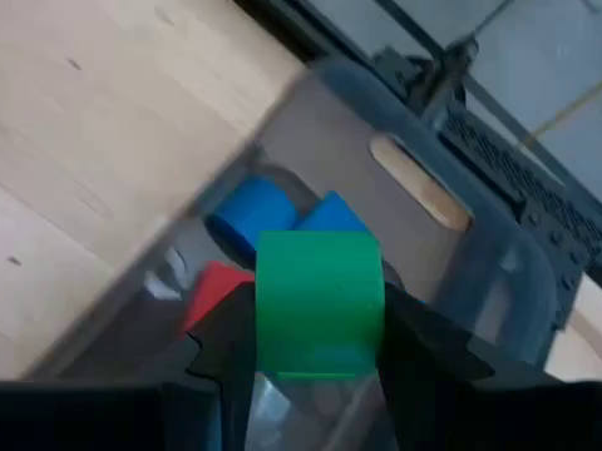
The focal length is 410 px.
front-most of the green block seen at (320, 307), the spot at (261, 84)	the green block seen at (320, 307)
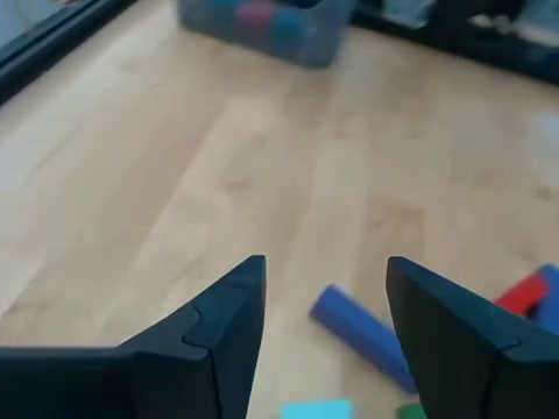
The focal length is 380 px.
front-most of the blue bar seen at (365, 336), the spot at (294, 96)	the blue bar seen at (365, 336)
